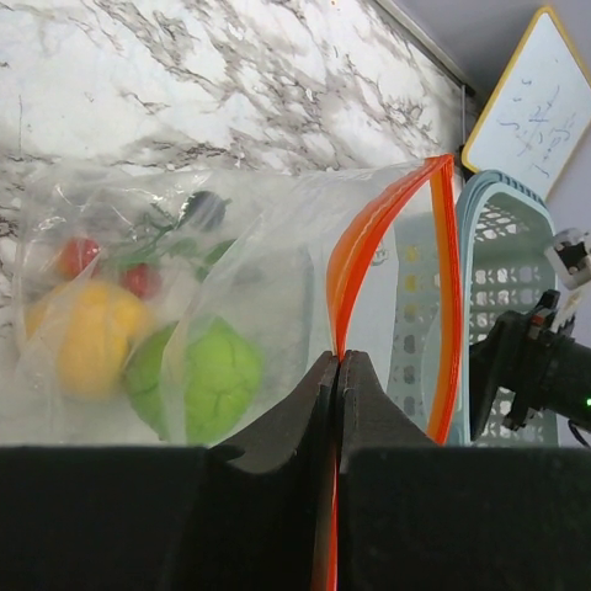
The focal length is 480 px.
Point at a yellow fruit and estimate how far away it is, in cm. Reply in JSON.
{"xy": [91, 323], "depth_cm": 26.1}
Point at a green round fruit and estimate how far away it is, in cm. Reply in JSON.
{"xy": [211, 400], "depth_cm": 24.6}
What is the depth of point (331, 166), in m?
0.471
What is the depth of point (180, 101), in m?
0.344
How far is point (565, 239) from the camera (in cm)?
34.9
